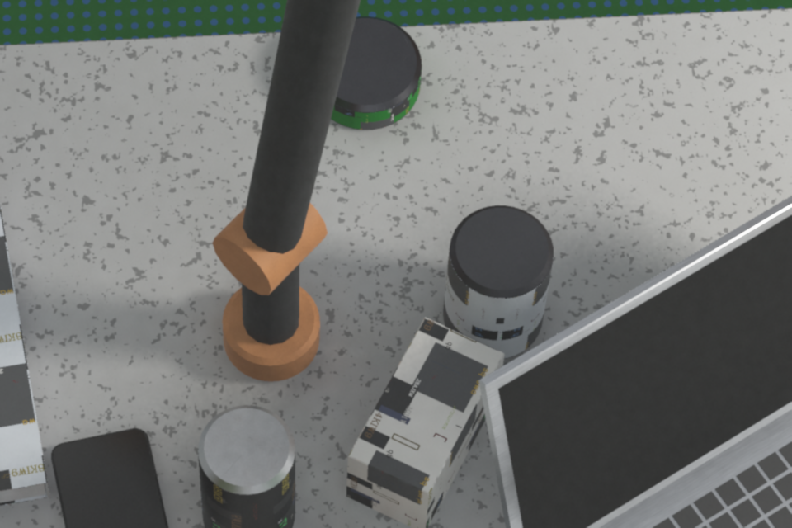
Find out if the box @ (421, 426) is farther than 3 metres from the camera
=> No
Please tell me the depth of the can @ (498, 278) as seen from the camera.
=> 2.10 metres
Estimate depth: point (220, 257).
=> 2.06 metres
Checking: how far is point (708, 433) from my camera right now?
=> 2.13 metres
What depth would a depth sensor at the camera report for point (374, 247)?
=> 2.24 metres
